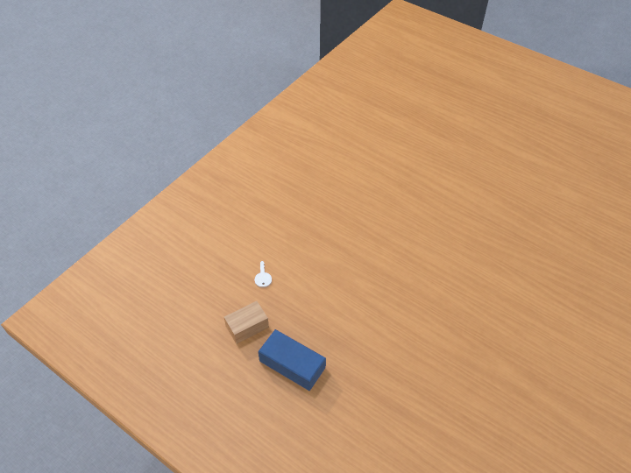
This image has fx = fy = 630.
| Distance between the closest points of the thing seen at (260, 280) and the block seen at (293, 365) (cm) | 9 |
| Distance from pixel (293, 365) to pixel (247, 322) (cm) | 9 |
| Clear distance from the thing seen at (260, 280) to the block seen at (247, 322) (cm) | 4 |
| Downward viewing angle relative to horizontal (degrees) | 52 |
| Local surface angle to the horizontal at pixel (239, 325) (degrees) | 1 |
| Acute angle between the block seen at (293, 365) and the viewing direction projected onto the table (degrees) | 58 |
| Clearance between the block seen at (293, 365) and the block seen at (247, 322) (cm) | 2 |
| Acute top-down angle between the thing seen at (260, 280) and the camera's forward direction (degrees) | 26 |
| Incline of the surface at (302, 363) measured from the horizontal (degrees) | 0 |
